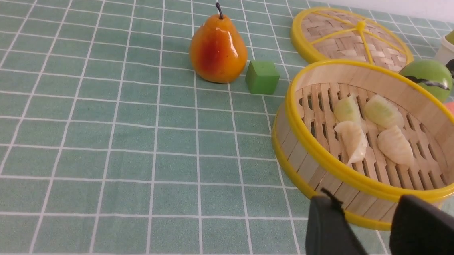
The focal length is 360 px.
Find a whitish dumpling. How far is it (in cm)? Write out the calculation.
Pixel: (350, 130)
Edges: (345, 120), (360, 161)
Size in pixels = √((360 − 345)² + (161 − 120)²) = 44 px
Actual size ≈ 5.2 cm
Distance = focal length × actual size / size in pixels = 360 × 5.2 / 44 = 42.5 cm
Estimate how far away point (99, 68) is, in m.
0.485
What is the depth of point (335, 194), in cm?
37.6
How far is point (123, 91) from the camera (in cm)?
46.4
